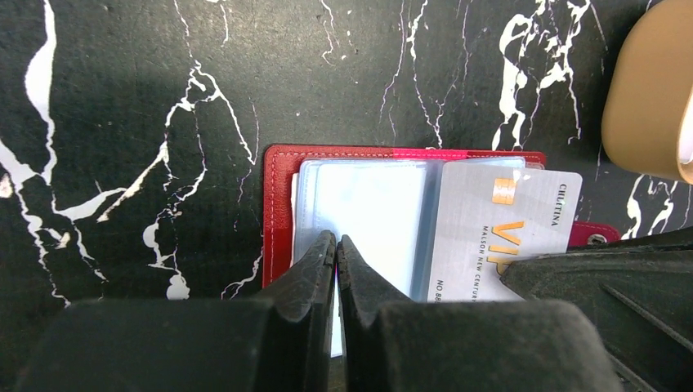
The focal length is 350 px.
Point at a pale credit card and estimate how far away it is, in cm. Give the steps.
Position in the image: (506, 207)
Endpoints: (435, 229), (567, 244)
Span in the image = sqrt((567 - 435)^2 + (244 - 229)^2) = 133 px
True span: about 5.4 cm
Distance = focal length * true span / span in the image = 350 * 5.4 / 133 = 14.2 cm
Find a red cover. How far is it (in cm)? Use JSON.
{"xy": [284, 155], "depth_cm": 14.3}
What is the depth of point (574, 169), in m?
0.219
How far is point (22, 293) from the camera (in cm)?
12.2
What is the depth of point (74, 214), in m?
0.121
